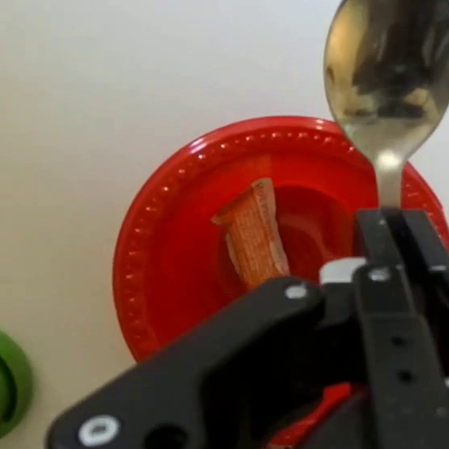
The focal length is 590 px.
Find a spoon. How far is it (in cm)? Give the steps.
Location: (391, 65)
Opposite edges: (324, 50), (447, 105)
Size in the image = √((447 − 324)² + (105 − 50)²) = 135 px
Physical size ≈ 3.8 cm
Depth = focal length × physical size / size in the image = 590 × 3.8 / 135 = 16.6 cm
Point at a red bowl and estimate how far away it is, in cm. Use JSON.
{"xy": [179, 262], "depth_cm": 27.0}
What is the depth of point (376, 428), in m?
0.08
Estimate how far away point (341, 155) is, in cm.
24.2
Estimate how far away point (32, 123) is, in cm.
28.7
